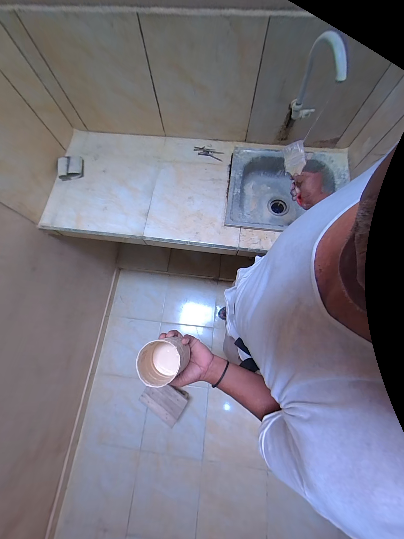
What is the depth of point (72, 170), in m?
0.897
